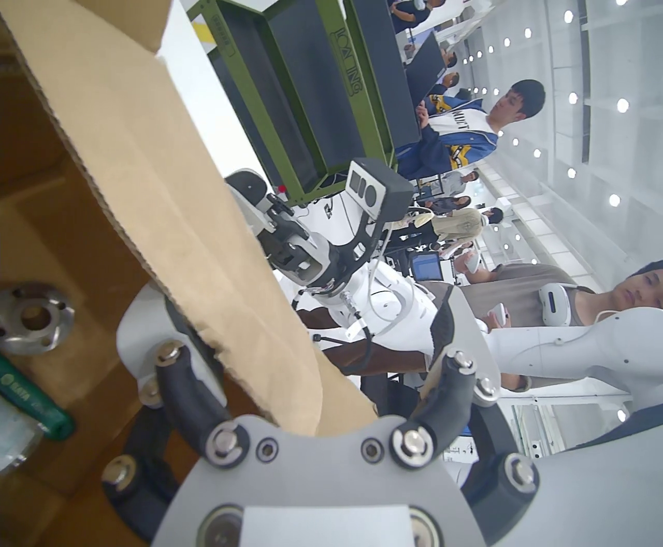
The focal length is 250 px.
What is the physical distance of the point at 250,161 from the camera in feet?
1.488

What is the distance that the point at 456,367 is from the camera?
78mm

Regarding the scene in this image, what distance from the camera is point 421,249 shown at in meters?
3.397

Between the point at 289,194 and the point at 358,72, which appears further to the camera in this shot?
the point at 289,194

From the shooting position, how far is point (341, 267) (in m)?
0.276

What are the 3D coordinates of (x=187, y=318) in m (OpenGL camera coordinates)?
(-0.047, -0.015, -0.086)

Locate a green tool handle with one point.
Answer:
[31, 400]

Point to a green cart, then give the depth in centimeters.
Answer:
[343, 64], 66.0 centimeters

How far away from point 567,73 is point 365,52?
4.971 metres

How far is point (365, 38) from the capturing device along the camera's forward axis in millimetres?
971

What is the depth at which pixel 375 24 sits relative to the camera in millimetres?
946

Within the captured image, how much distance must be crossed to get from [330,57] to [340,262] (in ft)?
3.624

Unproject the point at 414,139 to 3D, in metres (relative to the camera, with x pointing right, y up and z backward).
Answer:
(0.456, 0.674, -1.188)

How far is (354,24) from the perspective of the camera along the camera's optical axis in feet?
2.691

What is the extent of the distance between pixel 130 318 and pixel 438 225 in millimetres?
4012

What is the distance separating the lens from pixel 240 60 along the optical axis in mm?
721

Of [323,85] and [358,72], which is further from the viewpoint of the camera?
[323,85]

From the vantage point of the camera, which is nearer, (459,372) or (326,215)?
(459,372)

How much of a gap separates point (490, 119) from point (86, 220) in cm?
182.4
